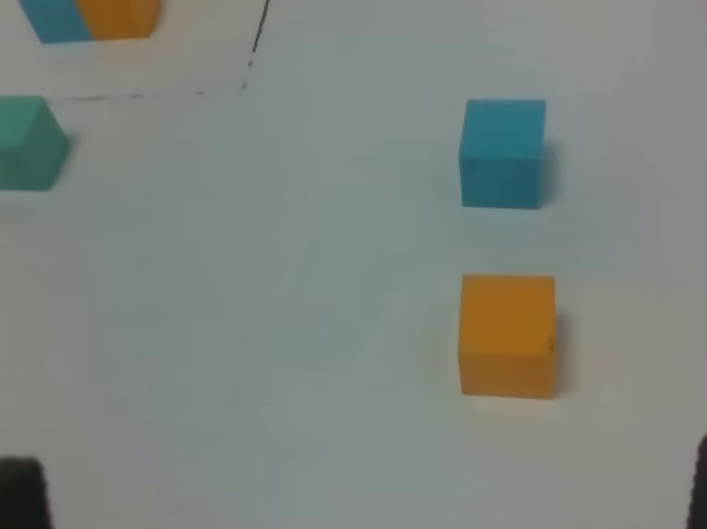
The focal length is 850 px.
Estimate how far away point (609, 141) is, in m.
0.446
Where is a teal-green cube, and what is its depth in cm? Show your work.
Position in the image: (13, 141)
Edges: (13, 97), (13, 189)
Span in the image = 189 − 97 = 92 px
Real span ≈ 5.2 cm
Distance = focal length × real span / span in the image = 850 × 5.2 / 92 = 48.0 cm
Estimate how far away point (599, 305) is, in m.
0.390
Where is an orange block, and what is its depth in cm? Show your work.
Position in the image: (506, 351)
Edges: (506, 277), (506, 396)
Span in the image = 396 − 277 = 119 px
Real span ≈ 5.1 cm
Distance = focal length × real span / span in the image = 850 × 5.1 / 119 = 36.4 cm
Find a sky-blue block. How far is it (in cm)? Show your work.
Position in the image: (503, 145)
Edges: (500, 207), (503, 101)
Span in the image = √((503 − 500)² + (207 − 101)²) = 106 px
Real span ≈ 5.2 cm
Distance = focal length × real span / span in the image = 850 × 5.2 / 106 = 41.7 cm
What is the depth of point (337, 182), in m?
0.460
